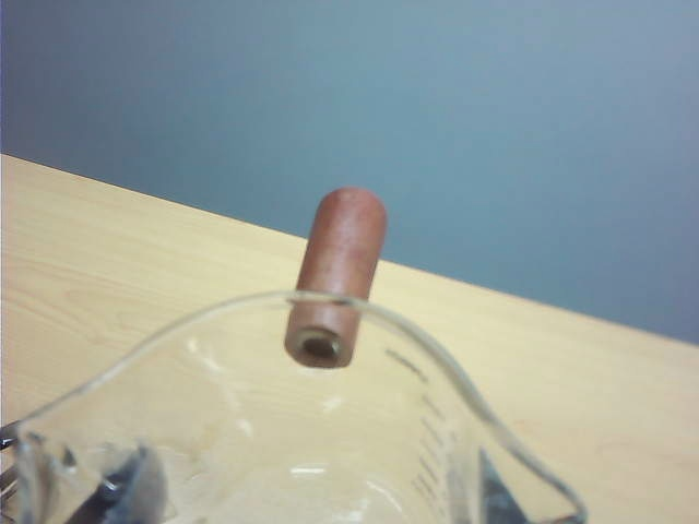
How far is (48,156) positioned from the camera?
1.926 feet

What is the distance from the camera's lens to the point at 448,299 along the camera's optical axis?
1.702ft

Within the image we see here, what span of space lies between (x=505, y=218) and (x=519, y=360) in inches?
5.90

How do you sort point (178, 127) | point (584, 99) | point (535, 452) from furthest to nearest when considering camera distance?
point (178, 127) → point (584, 99) → point (535, 452)

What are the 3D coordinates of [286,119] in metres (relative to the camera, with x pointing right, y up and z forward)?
(-0.071, 0.145, 0.510)

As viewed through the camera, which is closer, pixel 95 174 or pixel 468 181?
pixel 468 181

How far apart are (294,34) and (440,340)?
317 mm

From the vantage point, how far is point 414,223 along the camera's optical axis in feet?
1.771

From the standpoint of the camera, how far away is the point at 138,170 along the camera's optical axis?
0.574 meters

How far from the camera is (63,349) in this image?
14.02 inches

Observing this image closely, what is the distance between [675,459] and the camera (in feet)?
1.268

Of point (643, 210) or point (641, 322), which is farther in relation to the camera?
point (641, 322)

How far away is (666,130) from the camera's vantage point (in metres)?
0.447

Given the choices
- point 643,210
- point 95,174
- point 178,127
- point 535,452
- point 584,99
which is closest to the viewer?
point 535,452

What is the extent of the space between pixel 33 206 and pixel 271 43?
29.4cm

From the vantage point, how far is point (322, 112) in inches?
19.69

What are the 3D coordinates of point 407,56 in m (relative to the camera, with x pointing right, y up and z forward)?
(0.048, 0.189, 0.460)

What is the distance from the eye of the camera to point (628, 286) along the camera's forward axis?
20.90 inches

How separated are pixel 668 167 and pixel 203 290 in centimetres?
44.2

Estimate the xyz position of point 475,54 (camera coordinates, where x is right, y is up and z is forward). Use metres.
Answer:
(0.108, 0.186, 0.449)

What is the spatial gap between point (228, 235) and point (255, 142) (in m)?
0.103

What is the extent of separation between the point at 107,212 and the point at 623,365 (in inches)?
21.45

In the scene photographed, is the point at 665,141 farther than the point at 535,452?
Yes
